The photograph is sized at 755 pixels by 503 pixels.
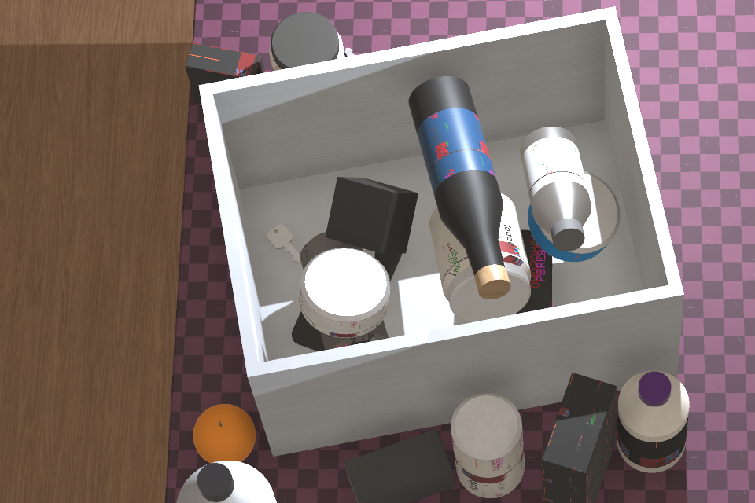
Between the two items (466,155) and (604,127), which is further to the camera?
(604,127)

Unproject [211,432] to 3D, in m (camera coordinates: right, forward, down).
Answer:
(-0.158, 2.622, 0.173)

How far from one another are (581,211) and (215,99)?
362mm

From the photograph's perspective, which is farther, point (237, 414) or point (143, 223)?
point (143, 223)

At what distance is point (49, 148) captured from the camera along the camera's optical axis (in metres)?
3.593

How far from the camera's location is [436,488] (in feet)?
8.613

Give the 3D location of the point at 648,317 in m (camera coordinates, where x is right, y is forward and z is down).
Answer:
(0.247, 2.502, 0.060)

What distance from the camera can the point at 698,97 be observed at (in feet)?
9.143

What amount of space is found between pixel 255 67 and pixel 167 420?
808 mm

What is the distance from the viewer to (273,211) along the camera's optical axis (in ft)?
9.077

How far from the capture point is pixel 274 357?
8.872 ft

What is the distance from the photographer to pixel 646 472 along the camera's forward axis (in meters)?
2.633

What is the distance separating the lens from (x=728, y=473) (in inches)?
103.43

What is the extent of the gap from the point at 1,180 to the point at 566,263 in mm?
1100

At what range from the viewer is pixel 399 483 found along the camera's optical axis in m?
2.592

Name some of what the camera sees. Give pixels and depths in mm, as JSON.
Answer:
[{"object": "block", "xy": [371, 215], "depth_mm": 2597}, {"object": "bottle", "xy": [556, 185], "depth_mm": 2547}]

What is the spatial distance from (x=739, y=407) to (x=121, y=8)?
131.9 centimetres

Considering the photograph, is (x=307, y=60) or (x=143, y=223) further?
(x=143, y=223)
